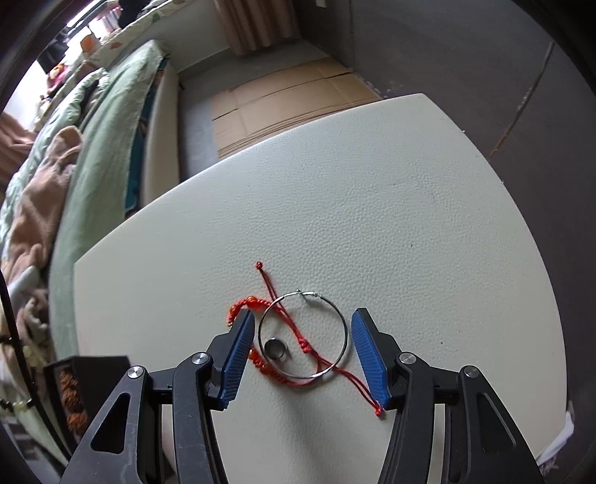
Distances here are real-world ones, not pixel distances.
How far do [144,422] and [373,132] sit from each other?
21.0 cm

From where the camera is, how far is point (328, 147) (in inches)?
6.15

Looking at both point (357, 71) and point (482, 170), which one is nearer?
point (482, 170)

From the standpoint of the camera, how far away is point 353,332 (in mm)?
112

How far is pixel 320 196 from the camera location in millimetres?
147

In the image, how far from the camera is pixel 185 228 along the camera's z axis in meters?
0.160

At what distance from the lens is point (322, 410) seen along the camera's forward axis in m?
0.111

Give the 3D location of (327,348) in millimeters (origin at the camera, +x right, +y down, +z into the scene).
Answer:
(15, 52, 121)

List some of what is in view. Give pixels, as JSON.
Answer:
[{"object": "silver hoop", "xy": [345, 328]}]

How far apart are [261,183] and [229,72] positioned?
1.367 m

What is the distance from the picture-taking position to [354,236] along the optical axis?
0.136 meters

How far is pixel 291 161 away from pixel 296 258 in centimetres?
7.4

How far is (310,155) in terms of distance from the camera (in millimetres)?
157

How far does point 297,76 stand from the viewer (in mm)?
850

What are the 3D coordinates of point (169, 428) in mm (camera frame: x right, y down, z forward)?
(-103, 135, 118)

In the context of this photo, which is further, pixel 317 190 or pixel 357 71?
pixel 357 71

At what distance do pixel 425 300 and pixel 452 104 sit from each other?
0.629 metres

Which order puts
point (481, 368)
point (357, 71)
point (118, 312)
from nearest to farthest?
point (481, 368) → point (118, 312) → point (357, 71)
